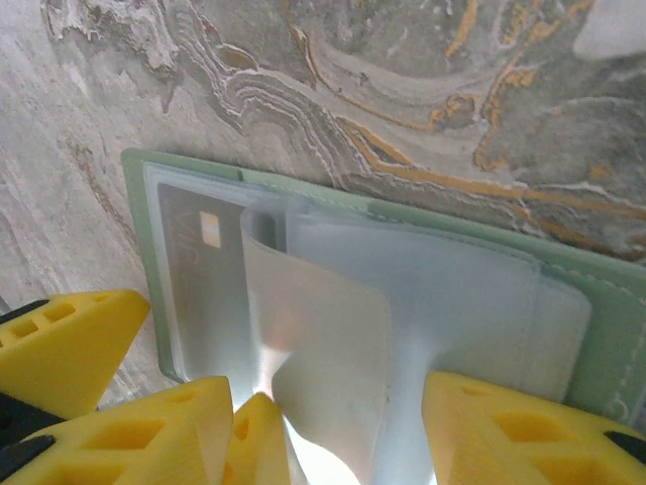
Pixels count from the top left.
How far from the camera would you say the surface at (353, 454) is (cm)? 11.0 cm
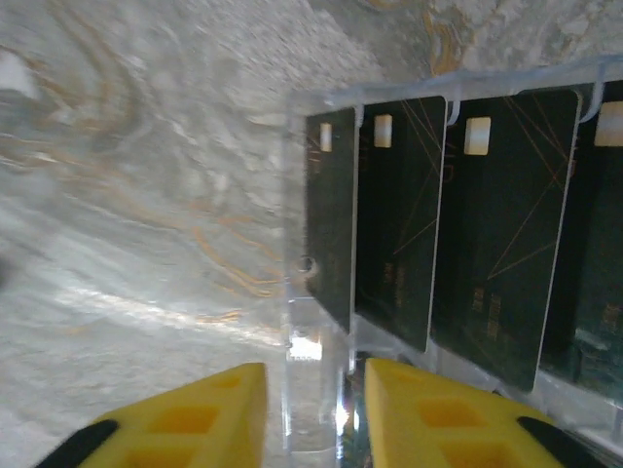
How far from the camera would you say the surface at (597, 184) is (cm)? 9.9 cm
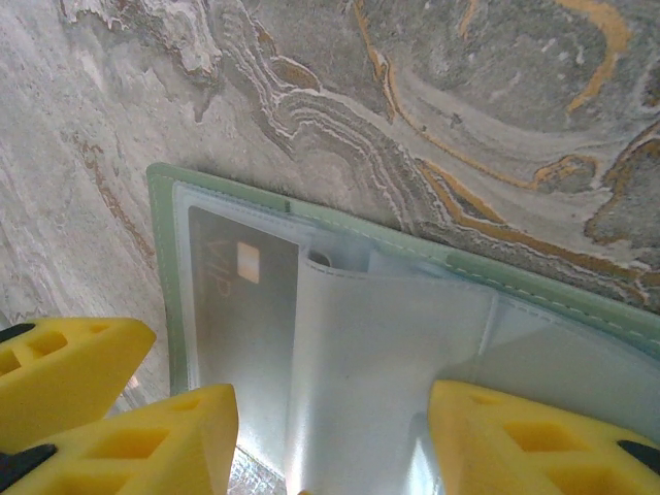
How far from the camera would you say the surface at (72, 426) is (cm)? 14.1 cm
